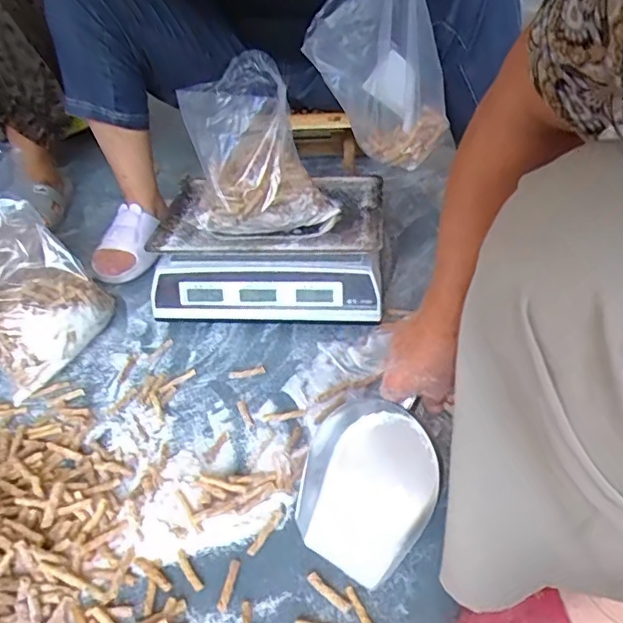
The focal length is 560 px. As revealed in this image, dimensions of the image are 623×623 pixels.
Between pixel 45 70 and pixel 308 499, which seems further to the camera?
pixel 45 70

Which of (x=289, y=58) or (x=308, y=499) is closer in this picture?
(x=308, y=499)

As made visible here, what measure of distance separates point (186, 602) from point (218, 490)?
0.11 meters

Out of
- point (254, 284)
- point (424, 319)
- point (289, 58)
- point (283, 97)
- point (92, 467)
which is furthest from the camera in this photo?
point (289, 58)

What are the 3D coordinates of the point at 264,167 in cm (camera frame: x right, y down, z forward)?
(-6.2, -19.3, 74.9)

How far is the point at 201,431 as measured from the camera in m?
0.70

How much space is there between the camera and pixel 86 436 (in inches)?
27.75

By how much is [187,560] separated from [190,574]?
17mm

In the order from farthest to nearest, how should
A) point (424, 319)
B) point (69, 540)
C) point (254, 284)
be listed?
point (254, 284) → point (69, 540) → point (424, 319)

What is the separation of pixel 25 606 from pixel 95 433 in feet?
0.73

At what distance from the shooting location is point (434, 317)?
0.46 metres

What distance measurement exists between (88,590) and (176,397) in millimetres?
263

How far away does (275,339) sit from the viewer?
83.5 cm

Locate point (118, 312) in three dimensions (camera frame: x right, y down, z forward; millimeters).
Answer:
(-313, 2, 911)

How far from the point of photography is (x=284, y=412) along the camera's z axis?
0.70 meters

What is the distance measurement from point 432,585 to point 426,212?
70.5cm

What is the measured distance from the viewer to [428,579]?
1.758ft

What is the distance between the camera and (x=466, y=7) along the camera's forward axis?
30.37 inches

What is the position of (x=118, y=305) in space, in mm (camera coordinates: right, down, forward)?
(-318, -10, 926)

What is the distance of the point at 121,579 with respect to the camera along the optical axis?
21.65 inches

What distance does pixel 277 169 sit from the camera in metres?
0.75

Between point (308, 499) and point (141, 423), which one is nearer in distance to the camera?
point (308, 499)

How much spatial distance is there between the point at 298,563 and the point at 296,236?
0.45 metres
